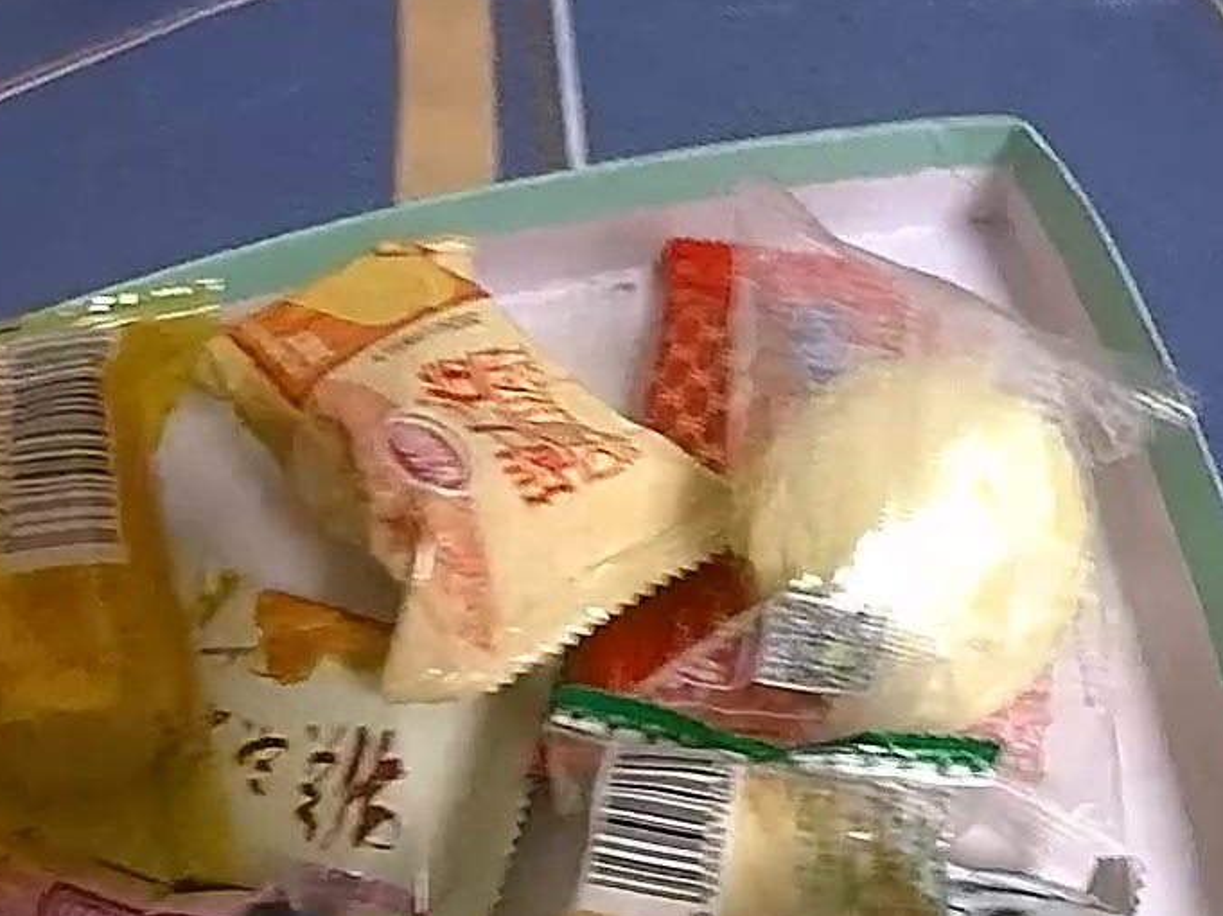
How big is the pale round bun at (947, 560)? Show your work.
Real span ≈ 5.1 cm
Edge pixels: (834, 383), (1028, 685)
Span in the image = √((1028 − 834)² + (685 − 383)²) = 359 px
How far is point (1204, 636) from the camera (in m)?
0.173
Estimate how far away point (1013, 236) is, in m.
0.217
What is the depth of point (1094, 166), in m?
0.232
